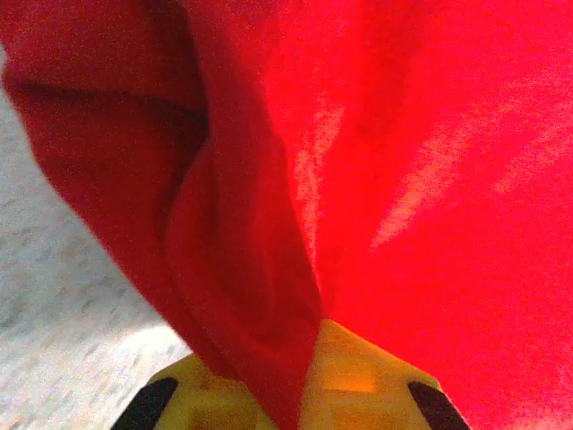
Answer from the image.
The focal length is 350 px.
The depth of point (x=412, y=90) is 10.1 cm.
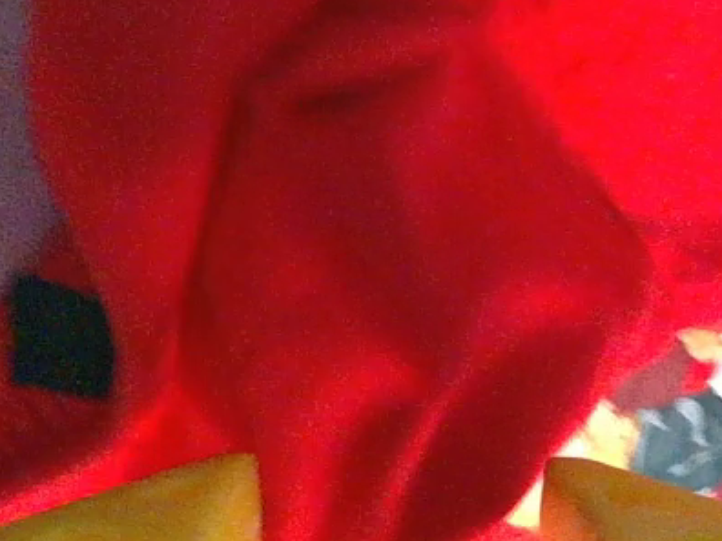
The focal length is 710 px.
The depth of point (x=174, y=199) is 10.5 cm.
